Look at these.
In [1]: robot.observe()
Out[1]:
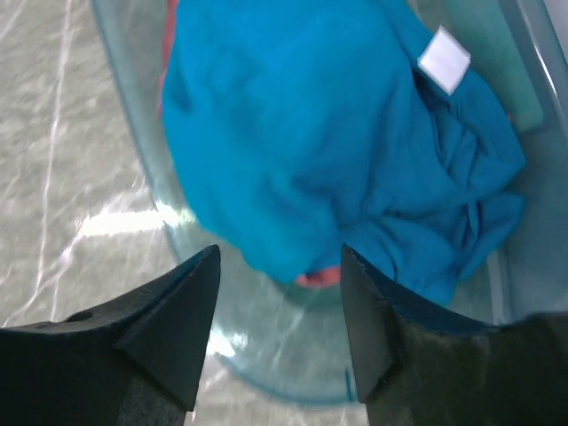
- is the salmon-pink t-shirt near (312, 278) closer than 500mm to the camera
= Yes.
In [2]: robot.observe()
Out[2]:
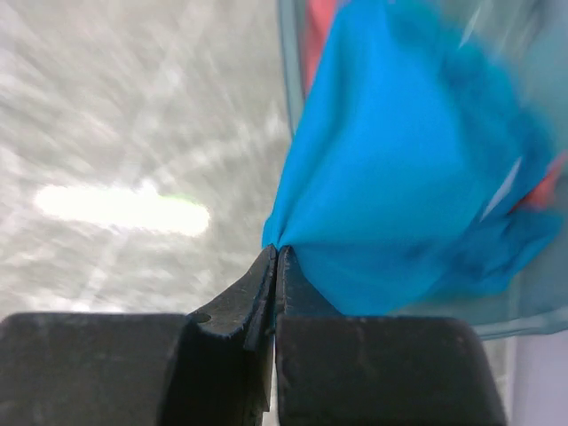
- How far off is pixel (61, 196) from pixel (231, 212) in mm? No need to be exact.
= 171
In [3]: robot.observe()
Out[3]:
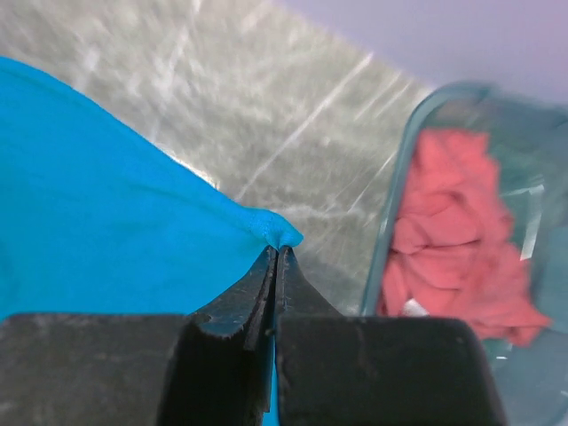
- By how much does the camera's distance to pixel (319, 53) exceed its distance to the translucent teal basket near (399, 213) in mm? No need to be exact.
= 92
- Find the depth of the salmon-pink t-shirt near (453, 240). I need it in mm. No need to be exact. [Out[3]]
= 376
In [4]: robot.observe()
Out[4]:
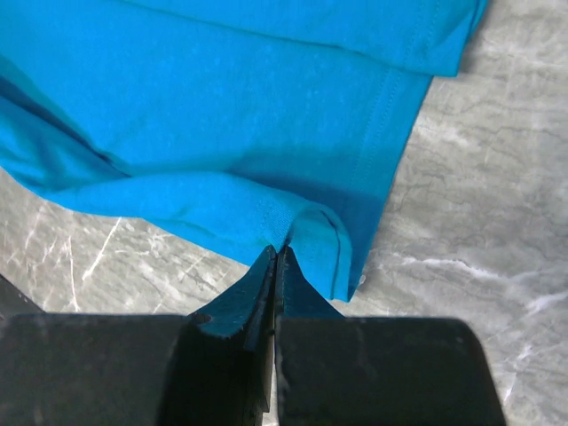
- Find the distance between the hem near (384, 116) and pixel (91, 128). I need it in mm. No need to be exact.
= 224
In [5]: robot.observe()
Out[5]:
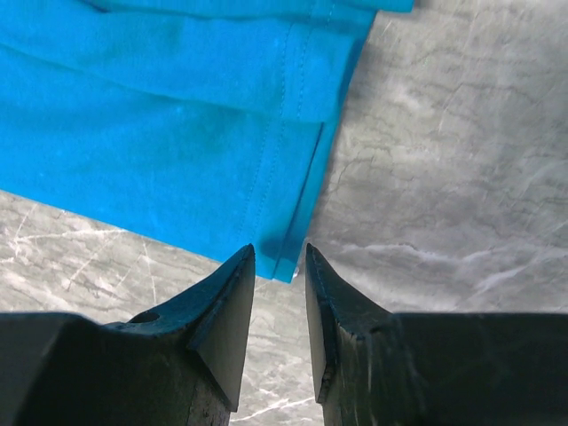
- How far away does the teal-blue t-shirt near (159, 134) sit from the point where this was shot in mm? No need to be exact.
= 145
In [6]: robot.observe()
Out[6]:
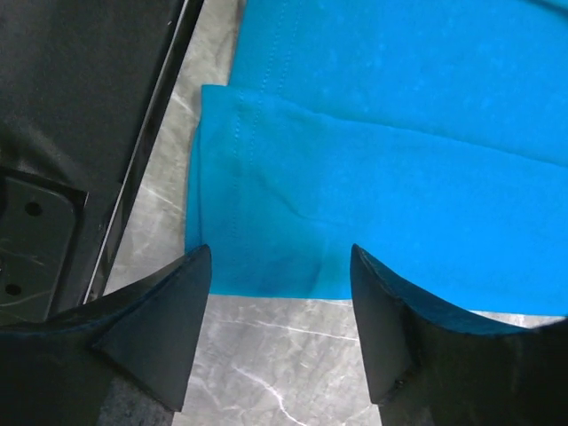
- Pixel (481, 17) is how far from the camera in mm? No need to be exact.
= 147
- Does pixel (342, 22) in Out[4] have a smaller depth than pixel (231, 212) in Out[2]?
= Yes.
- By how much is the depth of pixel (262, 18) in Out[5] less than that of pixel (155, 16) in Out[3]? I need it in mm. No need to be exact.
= 332
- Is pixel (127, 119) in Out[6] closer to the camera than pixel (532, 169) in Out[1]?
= Yes.
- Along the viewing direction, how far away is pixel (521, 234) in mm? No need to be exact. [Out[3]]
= 447
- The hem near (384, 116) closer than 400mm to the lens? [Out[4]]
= Yes.
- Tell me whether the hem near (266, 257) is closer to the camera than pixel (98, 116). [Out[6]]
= No.
